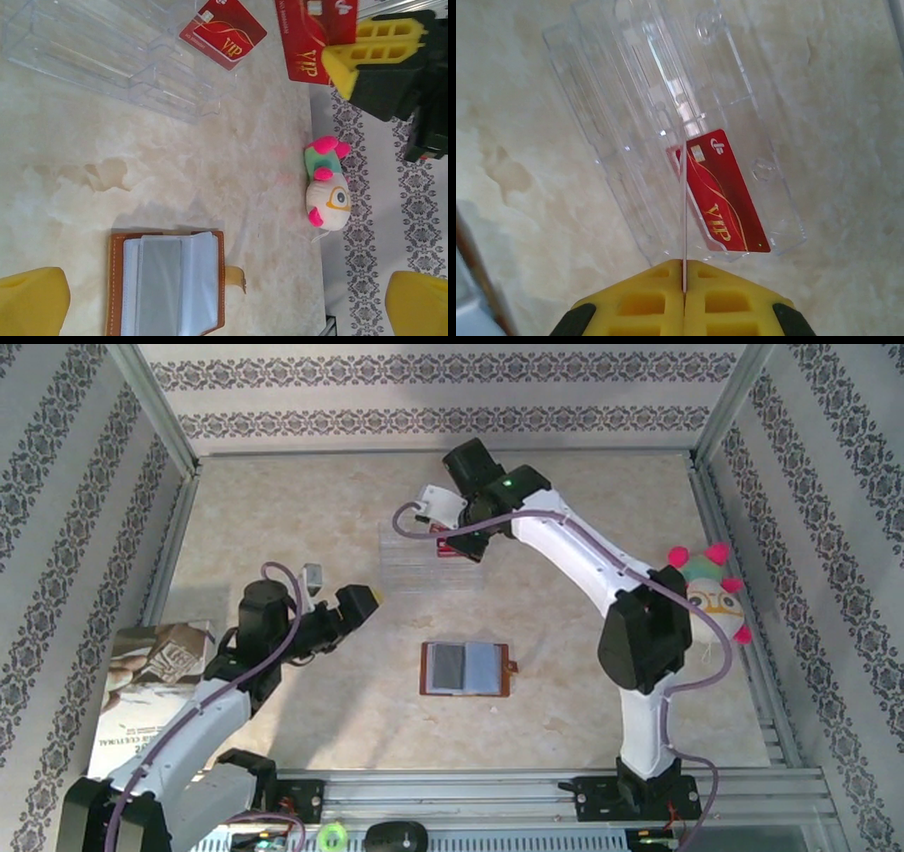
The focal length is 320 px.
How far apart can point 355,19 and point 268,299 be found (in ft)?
1.28

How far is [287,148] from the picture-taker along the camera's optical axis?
60.9 cm

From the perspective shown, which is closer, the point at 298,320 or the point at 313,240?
the point at 298,320

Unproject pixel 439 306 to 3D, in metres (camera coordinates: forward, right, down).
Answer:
(0.072, 0.049, 0.032)

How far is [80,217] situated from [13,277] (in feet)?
0.49

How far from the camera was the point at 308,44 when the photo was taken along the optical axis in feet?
0.77

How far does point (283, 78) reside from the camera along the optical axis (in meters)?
0.64

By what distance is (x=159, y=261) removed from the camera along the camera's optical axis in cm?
27.0

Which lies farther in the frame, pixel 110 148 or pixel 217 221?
pixel 217 221

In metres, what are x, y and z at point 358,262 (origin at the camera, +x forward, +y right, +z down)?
(0.745, 0.316, 0.222)

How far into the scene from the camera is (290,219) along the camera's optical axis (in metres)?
0.58

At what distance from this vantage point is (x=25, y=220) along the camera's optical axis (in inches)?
7.60

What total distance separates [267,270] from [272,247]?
1.56 inches

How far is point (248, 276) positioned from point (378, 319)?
46.9cm

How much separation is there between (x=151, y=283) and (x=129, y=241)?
4.2cm

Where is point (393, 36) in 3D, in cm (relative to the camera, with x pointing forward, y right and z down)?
(20.5, 11.0, -8.6)

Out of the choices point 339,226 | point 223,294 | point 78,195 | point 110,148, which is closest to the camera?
point 78,195

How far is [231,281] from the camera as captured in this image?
0.37 metres

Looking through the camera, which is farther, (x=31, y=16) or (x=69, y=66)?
(x=69, y=66)

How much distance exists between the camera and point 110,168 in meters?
0.25

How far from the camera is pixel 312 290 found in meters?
0.64

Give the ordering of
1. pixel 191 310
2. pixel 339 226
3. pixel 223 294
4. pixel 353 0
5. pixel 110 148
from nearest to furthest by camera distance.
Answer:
pixel 353 0
pixel 110 148
pixel 191 310
pixel 223 294
pixel 339 226

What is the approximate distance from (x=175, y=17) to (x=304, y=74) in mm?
115
